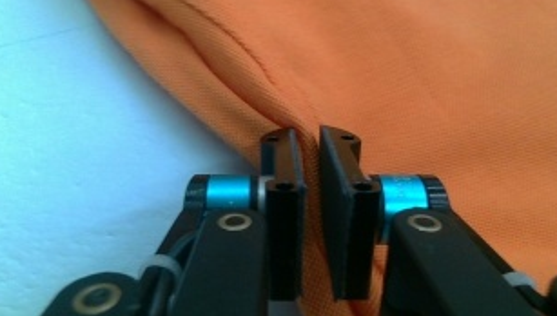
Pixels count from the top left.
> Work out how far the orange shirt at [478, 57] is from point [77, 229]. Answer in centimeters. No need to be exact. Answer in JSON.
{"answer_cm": 15}
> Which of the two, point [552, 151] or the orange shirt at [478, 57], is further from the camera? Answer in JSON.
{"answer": "orange shirt at [478, 57]"}
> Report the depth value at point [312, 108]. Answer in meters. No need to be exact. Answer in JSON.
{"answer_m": 0.11}
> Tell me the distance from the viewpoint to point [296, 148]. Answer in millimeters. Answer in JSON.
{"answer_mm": 94}
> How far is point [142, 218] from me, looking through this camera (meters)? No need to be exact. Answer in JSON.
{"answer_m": 0.11}
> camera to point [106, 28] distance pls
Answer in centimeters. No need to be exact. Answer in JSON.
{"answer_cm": 13}
